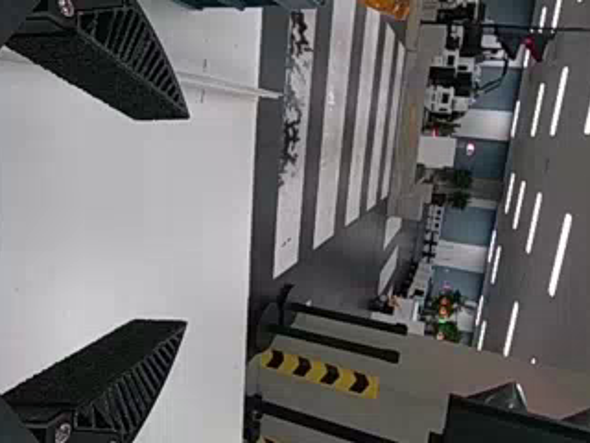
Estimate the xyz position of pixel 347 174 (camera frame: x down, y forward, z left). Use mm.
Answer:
(-468, 3951, -528)

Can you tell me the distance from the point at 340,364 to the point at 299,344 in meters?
0.312

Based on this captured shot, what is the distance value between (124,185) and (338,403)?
2.393 meters

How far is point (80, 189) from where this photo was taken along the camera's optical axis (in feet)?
1.235

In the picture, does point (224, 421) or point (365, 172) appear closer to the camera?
point (224, 421)

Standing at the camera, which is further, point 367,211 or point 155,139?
point 367,211

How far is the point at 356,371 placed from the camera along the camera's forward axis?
2.514 m

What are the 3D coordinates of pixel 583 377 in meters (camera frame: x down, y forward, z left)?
(1.061, 2.541, -1.957)

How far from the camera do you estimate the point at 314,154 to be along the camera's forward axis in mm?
3034

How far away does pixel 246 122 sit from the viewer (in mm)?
614

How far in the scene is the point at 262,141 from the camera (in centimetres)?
225.5

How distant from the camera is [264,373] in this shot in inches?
104.55

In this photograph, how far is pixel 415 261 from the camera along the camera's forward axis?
44.777 ft

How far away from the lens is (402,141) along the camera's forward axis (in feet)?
21.713

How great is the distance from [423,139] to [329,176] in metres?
5.434

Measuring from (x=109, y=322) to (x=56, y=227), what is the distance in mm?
124

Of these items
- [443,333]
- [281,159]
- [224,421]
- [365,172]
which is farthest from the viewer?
[443,333]

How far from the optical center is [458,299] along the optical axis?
34.357ft

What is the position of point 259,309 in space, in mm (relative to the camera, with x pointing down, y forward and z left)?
(554, 2558, 221)

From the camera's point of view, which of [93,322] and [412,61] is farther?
[412,61]

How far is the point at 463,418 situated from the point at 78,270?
1622mm

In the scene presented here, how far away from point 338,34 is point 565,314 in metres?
4.580

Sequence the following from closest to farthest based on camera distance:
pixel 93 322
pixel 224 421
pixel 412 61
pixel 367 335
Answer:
pixel 93 322, pixel 224 421, pixel 367 335, pixel 412 61
